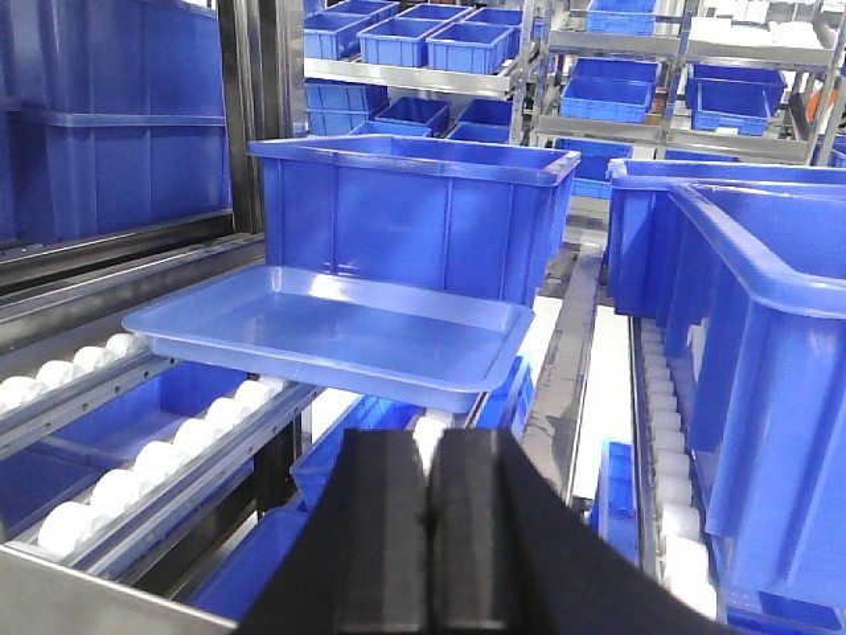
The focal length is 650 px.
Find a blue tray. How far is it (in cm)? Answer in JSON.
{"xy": [424, 347], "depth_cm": 64.0}
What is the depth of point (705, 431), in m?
0.42
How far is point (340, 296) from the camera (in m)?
0.75
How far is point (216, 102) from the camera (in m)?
1.04
